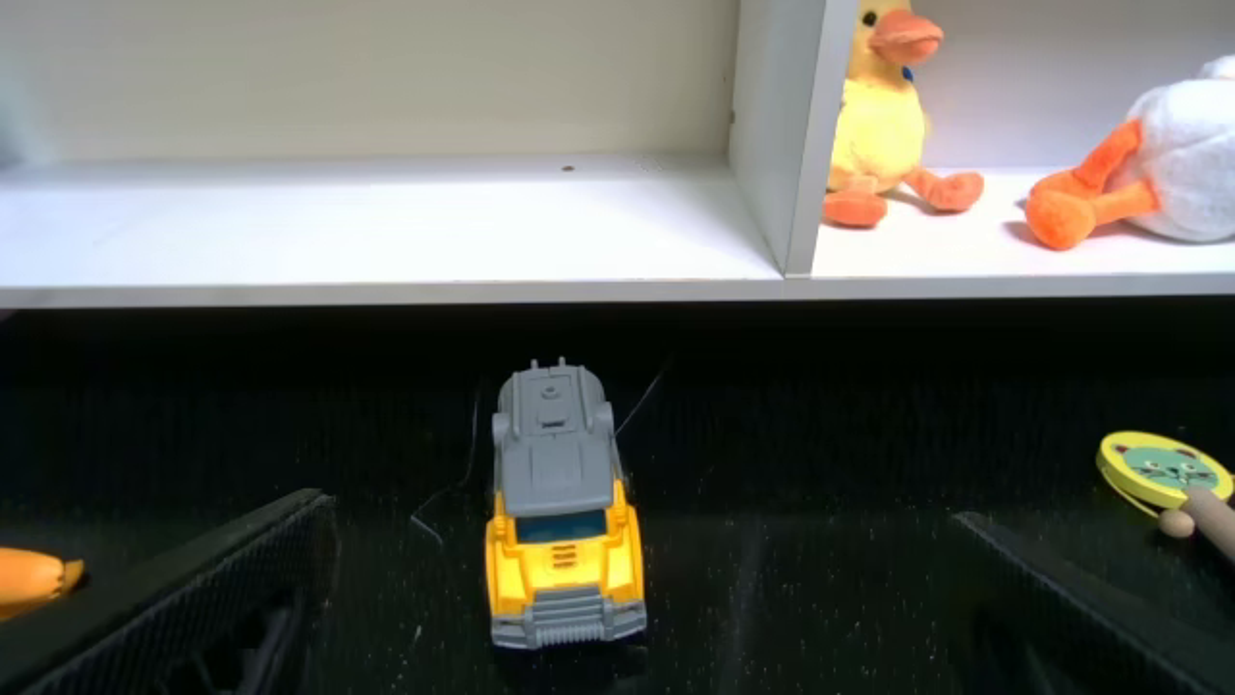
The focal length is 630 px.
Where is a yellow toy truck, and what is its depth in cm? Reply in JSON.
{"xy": [564, 556], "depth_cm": 21.6}
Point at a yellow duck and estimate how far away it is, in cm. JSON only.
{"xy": [880, 124], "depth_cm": 33.8}
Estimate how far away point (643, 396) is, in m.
0.372
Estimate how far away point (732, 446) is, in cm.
33.3
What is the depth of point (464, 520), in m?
0.295
